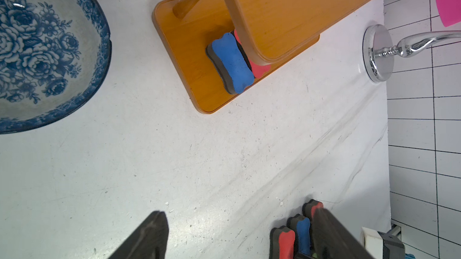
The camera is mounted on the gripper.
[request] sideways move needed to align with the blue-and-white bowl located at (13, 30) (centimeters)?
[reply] Left 17.6 centimeters
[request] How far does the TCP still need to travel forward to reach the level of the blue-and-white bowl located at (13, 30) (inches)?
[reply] 4.2 inches
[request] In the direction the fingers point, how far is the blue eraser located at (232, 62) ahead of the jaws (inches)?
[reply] 7.4 inches
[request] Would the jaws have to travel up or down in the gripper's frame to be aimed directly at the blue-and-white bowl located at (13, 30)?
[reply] Up
